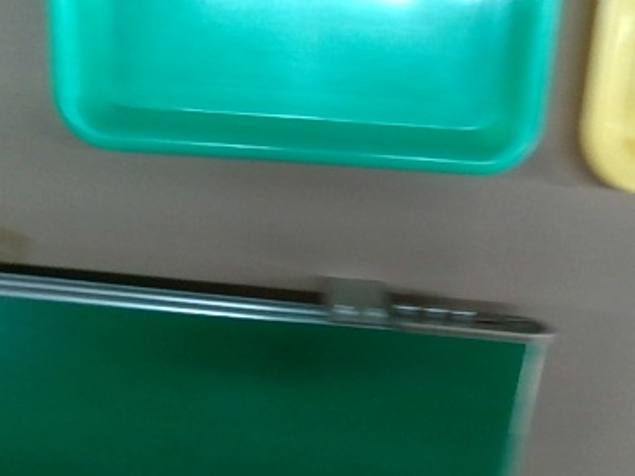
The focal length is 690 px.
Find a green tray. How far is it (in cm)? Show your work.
Location: (290, 13)
Edge pixels: (50, 18), (556, 18)
Size in pixels = 556 - 50 = 506 px
Real size ≈ 25.3 cm
Distance from the camera = focal length · real size / size in pixels = 690 · 25.3 / 506 = 34.5 cm
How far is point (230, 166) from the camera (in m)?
0.384
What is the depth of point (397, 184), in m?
0.387
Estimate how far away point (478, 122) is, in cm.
37.4
